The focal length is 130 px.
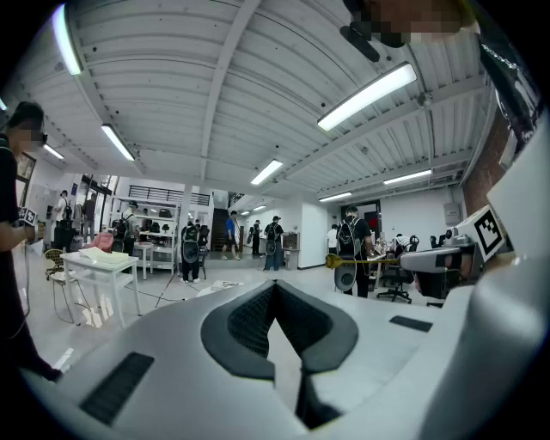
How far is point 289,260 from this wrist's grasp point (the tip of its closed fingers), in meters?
4.491

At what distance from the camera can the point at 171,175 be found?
131.05 inches

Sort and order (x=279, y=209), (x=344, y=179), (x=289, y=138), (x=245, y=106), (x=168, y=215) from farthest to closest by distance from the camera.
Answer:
(x=279, y=209) → (x=344, y=179) → (x=168, y=215) → (x=289, y=138) → (x=245, y=106)

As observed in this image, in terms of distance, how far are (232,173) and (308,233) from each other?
10.690ft

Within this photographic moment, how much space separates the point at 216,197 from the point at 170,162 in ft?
12.934

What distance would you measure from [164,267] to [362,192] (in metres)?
6.677

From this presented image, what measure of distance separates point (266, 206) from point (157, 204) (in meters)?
4.387

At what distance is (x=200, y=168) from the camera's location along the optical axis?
3235mm

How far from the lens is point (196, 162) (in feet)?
9.672

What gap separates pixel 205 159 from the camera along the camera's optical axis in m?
2.383

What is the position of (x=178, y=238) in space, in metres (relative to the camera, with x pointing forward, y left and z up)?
(3.277, 2.843, -0.585)

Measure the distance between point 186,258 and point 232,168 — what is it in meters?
2.505

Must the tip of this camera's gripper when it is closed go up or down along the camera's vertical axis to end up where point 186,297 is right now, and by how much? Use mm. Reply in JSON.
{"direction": "down", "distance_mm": 1348}

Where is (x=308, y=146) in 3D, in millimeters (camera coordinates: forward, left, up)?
(2313, -652, 1423)

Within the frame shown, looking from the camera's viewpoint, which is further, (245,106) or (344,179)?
(344,179)

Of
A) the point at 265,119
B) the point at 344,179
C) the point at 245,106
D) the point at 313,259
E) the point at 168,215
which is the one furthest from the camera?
the point at 313,259

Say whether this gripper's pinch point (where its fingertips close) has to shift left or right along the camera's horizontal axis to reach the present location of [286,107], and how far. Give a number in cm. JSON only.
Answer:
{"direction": "right", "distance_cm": 15.6}

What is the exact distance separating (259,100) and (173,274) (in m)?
4.095

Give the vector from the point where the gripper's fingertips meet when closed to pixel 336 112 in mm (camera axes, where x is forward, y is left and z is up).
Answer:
(1040, -696, 1275)

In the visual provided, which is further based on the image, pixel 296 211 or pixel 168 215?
pixel 296 211

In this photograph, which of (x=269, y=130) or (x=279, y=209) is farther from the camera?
(x=279, y=209)

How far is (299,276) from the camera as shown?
364.0 cm

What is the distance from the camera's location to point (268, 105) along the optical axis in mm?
1448

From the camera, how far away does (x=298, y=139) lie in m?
2.141

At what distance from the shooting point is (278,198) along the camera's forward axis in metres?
5.124

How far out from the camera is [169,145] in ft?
6.944

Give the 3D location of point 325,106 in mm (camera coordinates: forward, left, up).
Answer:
(1369, -687, 1540)
